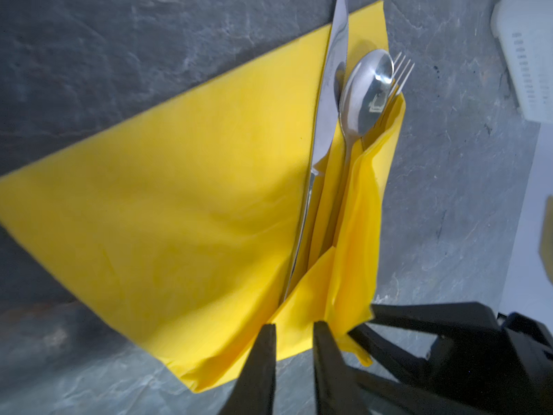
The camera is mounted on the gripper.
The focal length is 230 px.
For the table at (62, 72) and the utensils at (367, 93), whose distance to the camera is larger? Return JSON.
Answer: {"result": "utensils"}
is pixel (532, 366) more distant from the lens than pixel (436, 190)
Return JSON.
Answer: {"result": false}
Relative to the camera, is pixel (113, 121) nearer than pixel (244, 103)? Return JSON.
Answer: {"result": true}
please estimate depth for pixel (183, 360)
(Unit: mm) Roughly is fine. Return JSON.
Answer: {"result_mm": 110}
